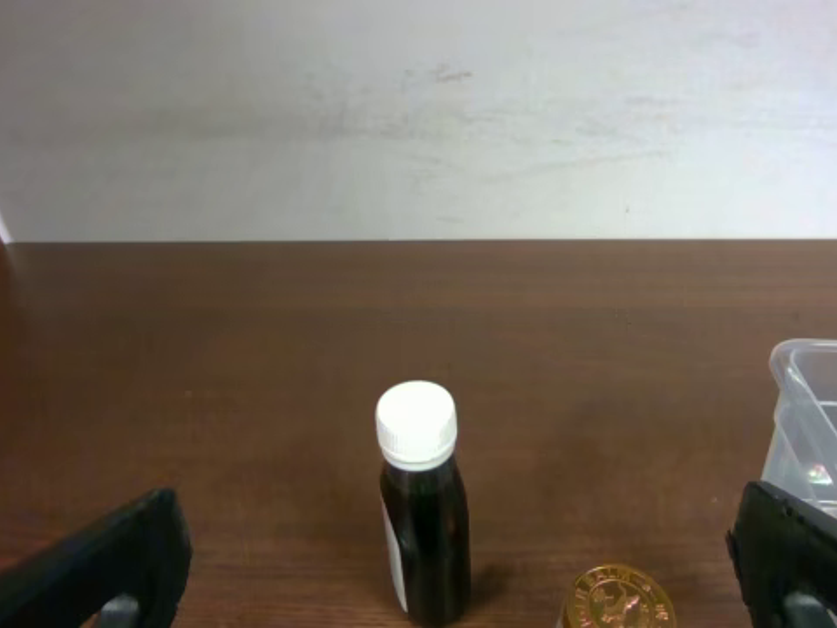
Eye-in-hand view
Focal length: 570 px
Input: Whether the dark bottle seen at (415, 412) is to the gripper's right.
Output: no
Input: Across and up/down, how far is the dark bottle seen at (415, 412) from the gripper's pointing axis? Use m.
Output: The gripper should go 0.018 m left and 0.051 m down.
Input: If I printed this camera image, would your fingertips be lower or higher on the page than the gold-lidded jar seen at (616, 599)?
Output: In the camera image, the fingertips appear higher than the gold-lidded jar seen at (616, 599).
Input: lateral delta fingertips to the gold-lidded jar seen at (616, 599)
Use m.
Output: Should be 0.056 m right.
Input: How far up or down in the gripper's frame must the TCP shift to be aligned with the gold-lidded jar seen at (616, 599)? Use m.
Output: It's 0.111 m down in the gripper's frame.
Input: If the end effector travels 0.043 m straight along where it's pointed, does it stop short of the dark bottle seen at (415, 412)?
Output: yes
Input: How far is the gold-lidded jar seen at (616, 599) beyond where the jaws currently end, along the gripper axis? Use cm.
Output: 6.8 cm along the approach axis.
